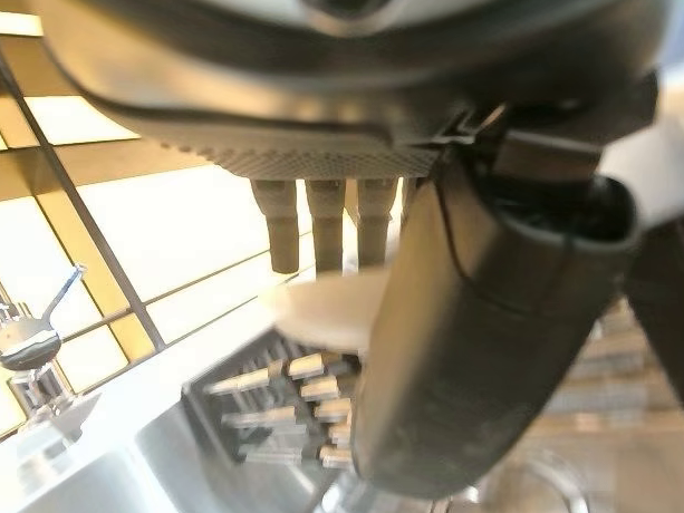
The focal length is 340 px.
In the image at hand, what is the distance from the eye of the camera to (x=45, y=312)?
28.8 cm

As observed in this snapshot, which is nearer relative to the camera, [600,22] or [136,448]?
[600,22]

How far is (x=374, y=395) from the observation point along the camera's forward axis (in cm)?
8.2

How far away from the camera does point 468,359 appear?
6.3cm

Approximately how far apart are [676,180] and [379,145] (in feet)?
0.254

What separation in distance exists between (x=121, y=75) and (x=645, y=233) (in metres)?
0.115

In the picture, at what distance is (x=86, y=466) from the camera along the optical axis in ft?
0.869

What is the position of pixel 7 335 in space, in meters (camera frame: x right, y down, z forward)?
(-0.258, 0.061, 0.266)

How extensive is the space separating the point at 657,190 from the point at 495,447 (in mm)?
73

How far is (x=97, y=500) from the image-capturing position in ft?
0.850

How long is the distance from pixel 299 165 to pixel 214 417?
0.306 meters

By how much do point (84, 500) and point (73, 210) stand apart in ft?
1.125

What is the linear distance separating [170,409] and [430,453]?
0.305m

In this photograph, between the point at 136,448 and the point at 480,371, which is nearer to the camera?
the point at 480,371

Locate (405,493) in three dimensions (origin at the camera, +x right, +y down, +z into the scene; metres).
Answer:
(0.018, 0.068, 0.094)

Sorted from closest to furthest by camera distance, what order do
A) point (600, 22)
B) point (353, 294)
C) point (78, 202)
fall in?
1. point (600, 22)
2. point (353, 294)
3. point (78, 202)

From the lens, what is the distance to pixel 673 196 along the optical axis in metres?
0.081

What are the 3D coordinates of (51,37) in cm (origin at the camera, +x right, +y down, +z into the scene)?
(-4.1, -3.1, 5.0)

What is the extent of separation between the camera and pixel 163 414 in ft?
1.003

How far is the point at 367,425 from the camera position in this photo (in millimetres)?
87

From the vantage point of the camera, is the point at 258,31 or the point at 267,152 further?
the point at 267,152

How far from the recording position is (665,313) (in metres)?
0.087

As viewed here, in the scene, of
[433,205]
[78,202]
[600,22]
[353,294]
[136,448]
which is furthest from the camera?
[78,202]
